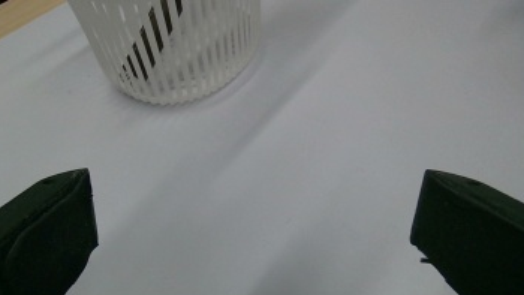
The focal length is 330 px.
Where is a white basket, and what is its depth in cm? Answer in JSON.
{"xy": [174, 47], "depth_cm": 19.3}
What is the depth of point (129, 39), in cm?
19.0
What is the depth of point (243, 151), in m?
0.209
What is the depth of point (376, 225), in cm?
17.9
